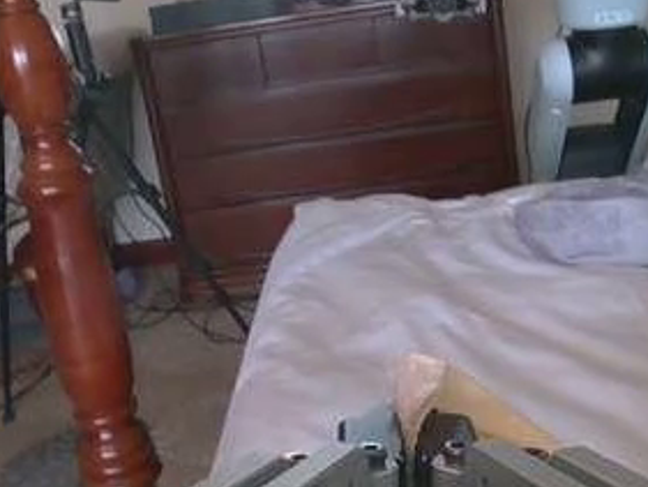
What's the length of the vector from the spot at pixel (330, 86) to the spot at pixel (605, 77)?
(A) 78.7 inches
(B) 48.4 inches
B
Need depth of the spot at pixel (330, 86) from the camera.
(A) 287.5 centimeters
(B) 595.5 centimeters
A
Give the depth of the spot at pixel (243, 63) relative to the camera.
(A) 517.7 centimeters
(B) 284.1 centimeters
B
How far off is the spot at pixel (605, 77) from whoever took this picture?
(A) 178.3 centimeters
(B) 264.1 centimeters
A
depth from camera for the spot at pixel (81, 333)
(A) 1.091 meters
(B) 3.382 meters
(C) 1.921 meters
A
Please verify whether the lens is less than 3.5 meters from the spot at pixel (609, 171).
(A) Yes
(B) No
A
